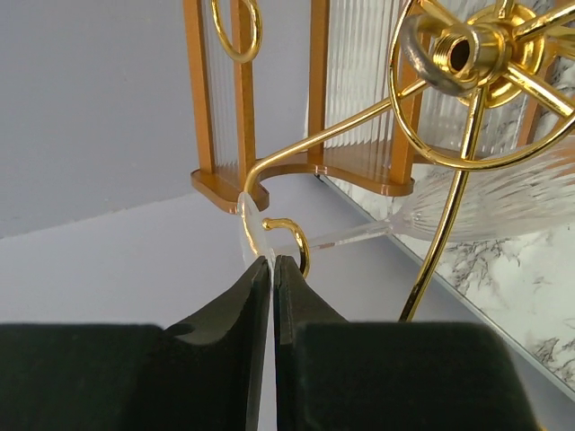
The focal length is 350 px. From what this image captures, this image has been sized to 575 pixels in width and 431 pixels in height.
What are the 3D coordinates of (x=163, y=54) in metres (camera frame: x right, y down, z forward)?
(-0.175, -0.229, 0.481)

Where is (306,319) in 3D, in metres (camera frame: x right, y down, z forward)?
(0.004, 0.023, 0.082)

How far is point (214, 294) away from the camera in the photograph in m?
0.470

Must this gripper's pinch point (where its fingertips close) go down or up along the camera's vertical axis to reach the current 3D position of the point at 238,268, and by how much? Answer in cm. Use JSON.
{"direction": "down", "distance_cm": 5.1}

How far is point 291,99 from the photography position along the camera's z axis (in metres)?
0.643

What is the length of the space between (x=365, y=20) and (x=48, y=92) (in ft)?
1.419

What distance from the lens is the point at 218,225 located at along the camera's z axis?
58.0cm

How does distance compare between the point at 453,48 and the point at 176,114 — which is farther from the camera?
the point at 176,114

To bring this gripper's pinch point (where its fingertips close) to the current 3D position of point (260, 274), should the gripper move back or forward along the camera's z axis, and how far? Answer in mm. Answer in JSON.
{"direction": "back", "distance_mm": 30}

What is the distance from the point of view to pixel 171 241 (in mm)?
538

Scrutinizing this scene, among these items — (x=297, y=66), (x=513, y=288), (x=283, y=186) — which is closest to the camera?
(x=513, y=288)

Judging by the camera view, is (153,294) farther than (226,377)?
Yes

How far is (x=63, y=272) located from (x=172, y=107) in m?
0.279

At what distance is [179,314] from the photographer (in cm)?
43.8

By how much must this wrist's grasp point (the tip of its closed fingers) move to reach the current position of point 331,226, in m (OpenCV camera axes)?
(0.078, -0.007, 0.468)

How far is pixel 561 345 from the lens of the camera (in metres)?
0.385

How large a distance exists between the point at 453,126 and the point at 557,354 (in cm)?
28.7

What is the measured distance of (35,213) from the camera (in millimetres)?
499

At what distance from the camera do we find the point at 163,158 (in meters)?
0.568

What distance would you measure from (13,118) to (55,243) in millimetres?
175

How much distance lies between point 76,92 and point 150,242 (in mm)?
224

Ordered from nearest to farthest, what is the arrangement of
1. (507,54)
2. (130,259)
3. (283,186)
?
(507,54) < (130,259) < (283,186)

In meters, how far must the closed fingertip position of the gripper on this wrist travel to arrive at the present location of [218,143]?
0.217

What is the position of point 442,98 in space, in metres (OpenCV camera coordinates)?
(0.187, -0.150, 0.431)

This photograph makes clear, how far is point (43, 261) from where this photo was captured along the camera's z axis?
1.550 ft

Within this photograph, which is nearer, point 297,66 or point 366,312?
point 366,312

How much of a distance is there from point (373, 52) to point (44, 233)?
54.5cm
